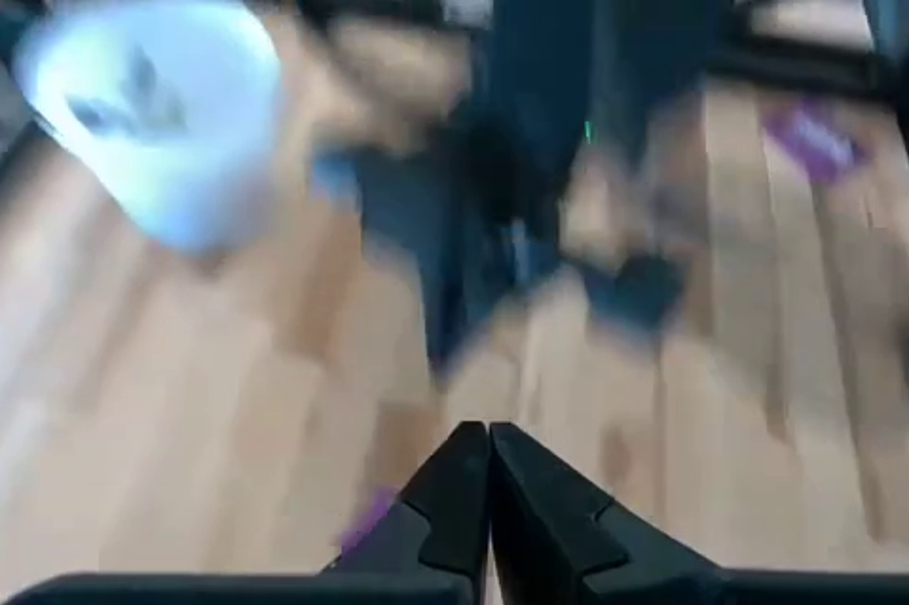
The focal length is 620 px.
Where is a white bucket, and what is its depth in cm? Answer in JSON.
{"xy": [158, 114], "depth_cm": 45.6}
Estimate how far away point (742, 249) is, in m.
0.479
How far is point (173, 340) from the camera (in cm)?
41.0
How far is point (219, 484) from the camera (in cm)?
36.4
